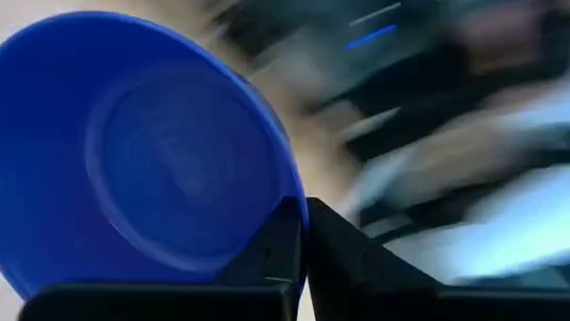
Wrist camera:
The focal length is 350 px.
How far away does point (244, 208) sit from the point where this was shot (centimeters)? roughly 13.8 centimeters
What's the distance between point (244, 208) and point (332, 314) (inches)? roughly 2.8 inches
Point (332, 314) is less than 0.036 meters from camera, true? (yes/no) no
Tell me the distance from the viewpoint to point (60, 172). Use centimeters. roughly 13.6 centimeters
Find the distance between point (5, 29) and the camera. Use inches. roughly 13.9 inches
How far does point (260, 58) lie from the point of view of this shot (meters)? roughly 0.726 meters
